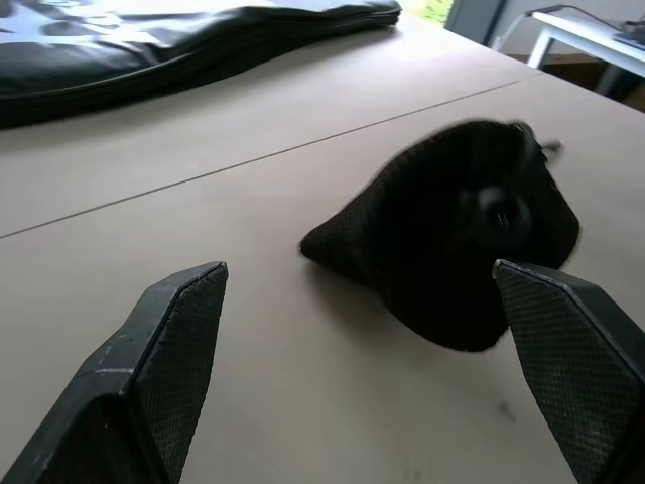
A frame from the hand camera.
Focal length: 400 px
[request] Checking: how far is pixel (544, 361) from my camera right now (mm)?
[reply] around 80 millimeters
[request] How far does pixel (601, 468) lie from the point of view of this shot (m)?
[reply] around 0.064 meters
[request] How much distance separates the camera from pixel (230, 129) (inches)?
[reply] around 11.7 inches
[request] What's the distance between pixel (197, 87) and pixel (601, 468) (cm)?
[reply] around 35.7 centimeters
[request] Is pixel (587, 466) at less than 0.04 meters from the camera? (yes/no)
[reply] no
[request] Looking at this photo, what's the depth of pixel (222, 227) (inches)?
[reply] around 8.6 inches
